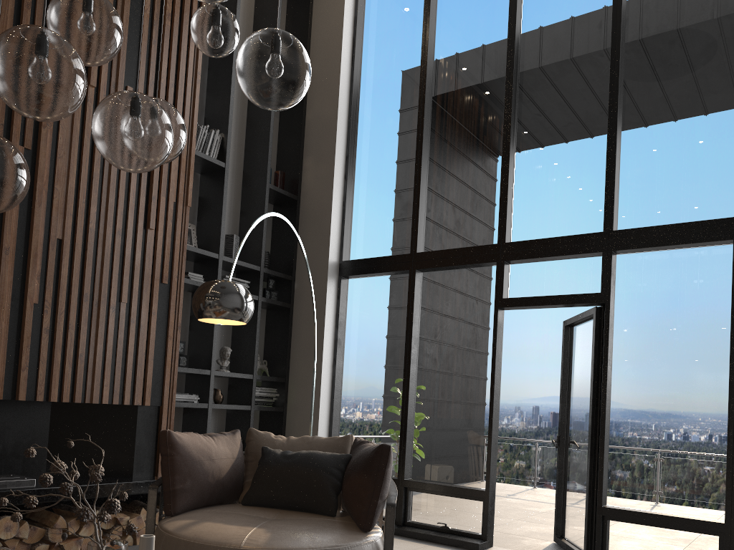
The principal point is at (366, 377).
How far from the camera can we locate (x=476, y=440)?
5327 mm

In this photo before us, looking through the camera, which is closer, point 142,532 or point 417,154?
point 142,532

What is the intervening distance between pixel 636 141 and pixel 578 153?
44 centimetres

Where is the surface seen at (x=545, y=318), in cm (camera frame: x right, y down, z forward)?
(652, -214, 2288)

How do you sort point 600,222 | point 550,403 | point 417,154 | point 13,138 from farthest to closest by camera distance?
point 550,403
point 417,154
point 600,222
point 13,138

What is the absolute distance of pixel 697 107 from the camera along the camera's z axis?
4.51 meters

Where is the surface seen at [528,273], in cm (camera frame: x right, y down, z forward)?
(133, -85, 517)

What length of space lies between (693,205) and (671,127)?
629mm

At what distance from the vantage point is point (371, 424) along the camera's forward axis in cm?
597

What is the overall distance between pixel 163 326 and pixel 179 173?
4.03ft

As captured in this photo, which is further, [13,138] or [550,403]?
[550,403]

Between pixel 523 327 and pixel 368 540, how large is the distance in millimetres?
20815

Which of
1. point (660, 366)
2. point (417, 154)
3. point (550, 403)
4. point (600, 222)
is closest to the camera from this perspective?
point (660, 366)

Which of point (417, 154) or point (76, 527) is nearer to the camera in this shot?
point (76, 527)

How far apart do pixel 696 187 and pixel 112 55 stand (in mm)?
3981

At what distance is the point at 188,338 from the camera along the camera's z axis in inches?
223

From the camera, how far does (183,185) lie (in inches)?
196

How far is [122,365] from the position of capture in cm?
460

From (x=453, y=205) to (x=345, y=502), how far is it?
3094 mm

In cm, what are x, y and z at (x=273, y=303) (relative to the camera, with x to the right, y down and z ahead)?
(-91, -71, 608)

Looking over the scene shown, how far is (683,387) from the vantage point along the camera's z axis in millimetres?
4433

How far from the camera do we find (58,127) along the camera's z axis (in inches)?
165

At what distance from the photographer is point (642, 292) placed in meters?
4.64
